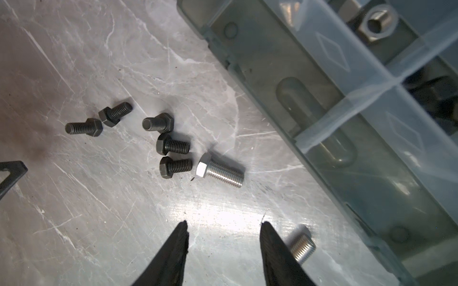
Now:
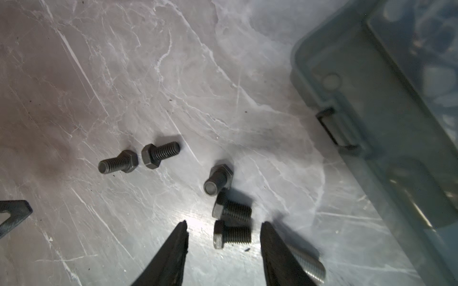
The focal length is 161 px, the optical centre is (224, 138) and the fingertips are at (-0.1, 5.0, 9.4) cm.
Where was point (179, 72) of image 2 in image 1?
[123, 45]
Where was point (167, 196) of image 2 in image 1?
[128, 150]
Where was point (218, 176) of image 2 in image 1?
[157, 118]
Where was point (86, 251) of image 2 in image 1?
[73, 213]
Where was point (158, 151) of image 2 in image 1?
[113, 111]
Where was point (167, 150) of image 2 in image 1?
[120, 109]
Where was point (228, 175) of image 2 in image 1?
[168, 119]
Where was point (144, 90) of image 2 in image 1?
[99, 66]
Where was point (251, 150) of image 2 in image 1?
[184, 97]
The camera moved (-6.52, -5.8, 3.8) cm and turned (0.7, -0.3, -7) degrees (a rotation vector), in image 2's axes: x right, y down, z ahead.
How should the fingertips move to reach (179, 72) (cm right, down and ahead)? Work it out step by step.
In image 1: (123, 45)
Lens distortion: small
Corrected for the turn = (123, 45) rotated by (-0.7, 0.3, 7) degrees = (137, 36)
Disparity in x = 137 − 179 = -42 px
Pixels from centre = 137 − 224 = -87 px
Depth = (focal length × move right − pixels from centre × move ahead) / disparity = (161 × (-6.52) − (-87) × 3.8) / (-42) = (-1049.72 − (-330.6)) / (-42) = -719.12 / (-42) = 17.1 cm
Right of the camera ≈ -4.7 cm
Down from the camera ≈ -6.7 cm
Offset = (right, down, depth) − fingertips = (-4.7, -6.7, 17.1) − (-0.1, 5.0, 9.4) = (-4.6, -11.7, 7.7) cm
Between the fingers? no
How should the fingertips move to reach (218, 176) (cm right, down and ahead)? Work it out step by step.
In image 1: (157, 118)
Lens distortion: small
Corrected for the turn = (157, 118) rotated by (-0.7, 0.3, 7) degrees = (161, 112)
Disparity in y = 112 − 176 = -64 px
Pixels from centre = 112 − 138 = -26 px
Depth = (focal length × move down − pixels from centre × move ahead) / disparity = (161 × (-5.8) − (-26) × 3.8) / (-64) = (-933.8 − (-98.8)) / (-64) = -835 / (-64) = 13.0 cm
Right of the camera ≈ -0.4 cm
Down from the camera ≈ 2.8 cm
Offset = (right, down, depth) − fingertips = (-0.4, 2.8, 13.0) − (-0.1, 5.0, 9.4) = (-0.3, -2.2, 3.6) cm
Between the fingers? no
